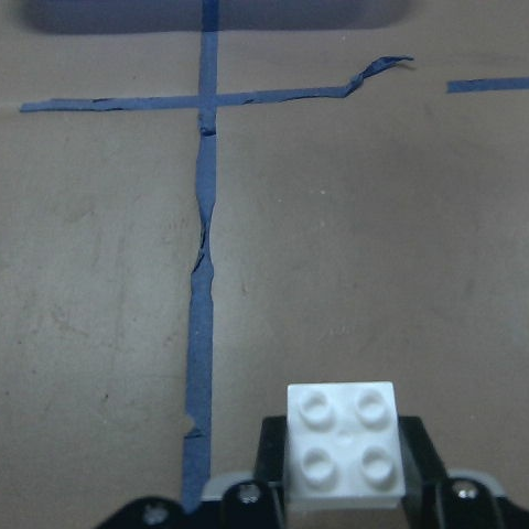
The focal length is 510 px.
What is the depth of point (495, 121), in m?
0.276
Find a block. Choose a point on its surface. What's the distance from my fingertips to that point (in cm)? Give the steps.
Where the fingertips would meet: pixel (342, 452), depth ≈ 16.0 cm
Block: pixel (344, 460), depth ≈ 13.3 cm
Forward = object depth - fingertip depth = 13.3 - 16.0 = -2.7 cm
Right of the fingertips ≈ -0.1 cm
Down from the fingertips ≈ -0.8 cm
Straight-line distance = √(forward² + right² + down²) = √((-2.7)² + (-0.1)² + (-0.8)²) = 2.8 cm
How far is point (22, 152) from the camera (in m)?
0.264
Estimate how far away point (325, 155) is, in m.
0.262
